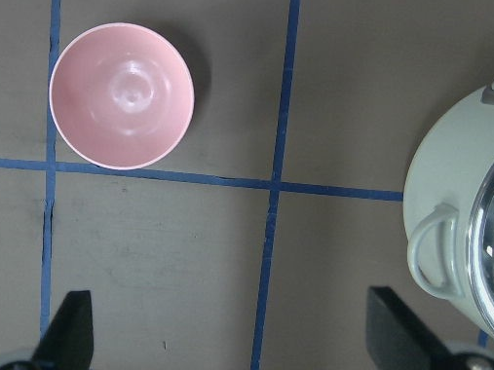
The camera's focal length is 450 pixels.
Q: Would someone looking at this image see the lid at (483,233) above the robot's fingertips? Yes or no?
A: yes
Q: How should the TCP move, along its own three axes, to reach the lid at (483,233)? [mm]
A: right by 207 mm; down by 32 mm; forward by 172 mm
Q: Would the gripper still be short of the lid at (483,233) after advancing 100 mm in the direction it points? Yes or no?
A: yes
